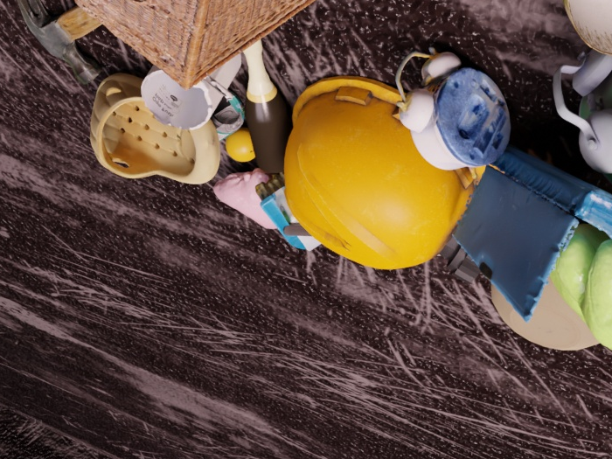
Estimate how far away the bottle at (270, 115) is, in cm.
85.3
